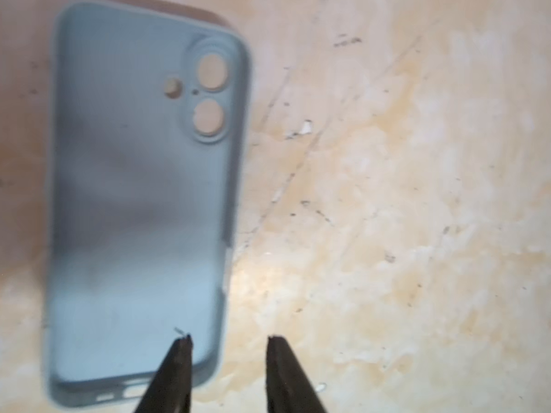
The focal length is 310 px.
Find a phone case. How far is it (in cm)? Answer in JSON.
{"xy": [139, 193], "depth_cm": 13.0}
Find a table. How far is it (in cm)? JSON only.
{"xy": [450, 193], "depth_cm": 19.4}
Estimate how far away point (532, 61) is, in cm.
19.9
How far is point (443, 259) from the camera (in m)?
0.201
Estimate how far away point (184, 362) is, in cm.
8.2
